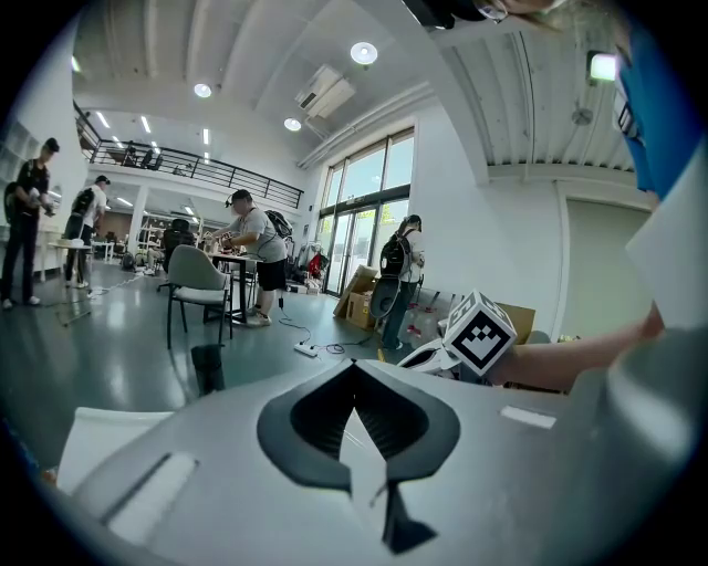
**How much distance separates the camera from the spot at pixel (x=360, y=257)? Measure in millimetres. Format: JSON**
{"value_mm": 4015}

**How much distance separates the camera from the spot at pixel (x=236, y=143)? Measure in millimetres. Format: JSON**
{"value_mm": 3929}

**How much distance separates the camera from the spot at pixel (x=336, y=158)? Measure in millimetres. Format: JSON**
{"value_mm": 4802}

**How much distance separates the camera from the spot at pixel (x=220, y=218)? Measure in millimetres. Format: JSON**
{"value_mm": 5200}

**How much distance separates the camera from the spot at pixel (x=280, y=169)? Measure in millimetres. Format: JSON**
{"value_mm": 5128}

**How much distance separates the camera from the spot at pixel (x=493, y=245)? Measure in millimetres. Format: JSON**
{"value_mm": 1798}

